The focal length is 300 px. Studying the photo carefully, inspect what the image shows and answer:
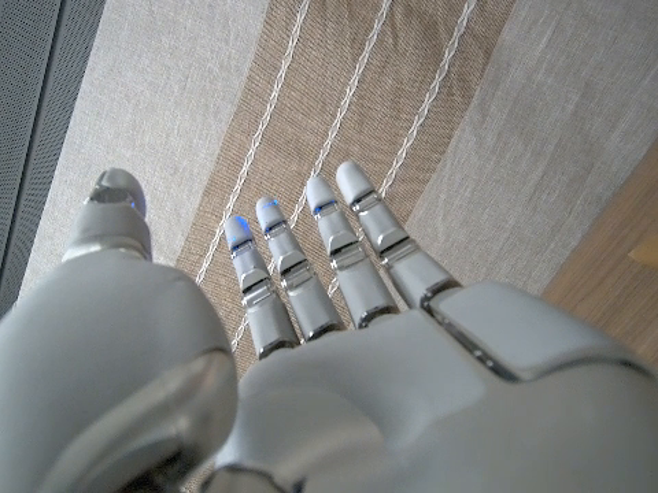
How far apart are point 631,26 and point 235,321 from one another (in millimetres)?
667

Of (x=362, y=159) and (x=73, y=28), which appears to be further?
(x=73, y=28)

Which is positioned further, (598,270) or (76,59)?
(76,59)

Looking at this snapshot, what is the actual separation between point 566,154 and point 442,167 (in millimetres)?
161

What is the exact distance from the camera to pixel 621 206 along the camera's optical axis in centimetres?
45.3

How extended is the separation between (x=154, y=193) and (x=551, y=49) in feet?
2.051

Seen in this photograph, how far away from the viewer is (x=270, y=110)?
481 mm

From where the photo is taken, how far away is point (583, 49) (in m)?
0.452

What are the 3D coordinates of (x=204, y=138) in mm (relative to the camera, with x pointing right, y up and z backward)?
(-211, 166, -493)

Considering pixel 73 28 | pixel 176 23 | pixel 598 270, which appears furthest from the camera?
pixel 73 28

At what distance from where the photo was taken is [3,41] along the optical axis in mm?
866

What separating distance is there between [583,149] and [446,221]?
0.625 feet

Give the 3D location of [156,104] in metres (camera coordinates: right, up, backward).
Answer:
(-0.295, 0.223, -0.491)

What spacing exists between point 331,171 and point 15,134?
131.1 centimetres

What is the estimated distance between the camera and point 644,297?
361 millimetres

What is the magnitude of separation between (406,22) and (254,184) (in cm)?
30.6

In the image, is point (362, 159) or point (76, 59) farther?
point (76, 59)

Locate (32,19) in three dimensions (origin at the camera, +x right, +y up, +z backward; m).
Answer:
(-0.997, 0.701, -0.914)

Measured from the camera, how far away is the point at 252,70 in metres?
0.474

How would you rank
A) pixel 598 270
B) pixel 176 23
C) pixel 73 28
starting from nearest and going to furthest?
pixel 598 270
pixel 176 23
pixel 73 28

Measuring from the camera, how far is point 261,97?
47.9 centimetres

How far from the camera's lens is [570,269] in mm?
475

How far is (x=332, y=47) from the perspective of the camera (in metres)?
0.458
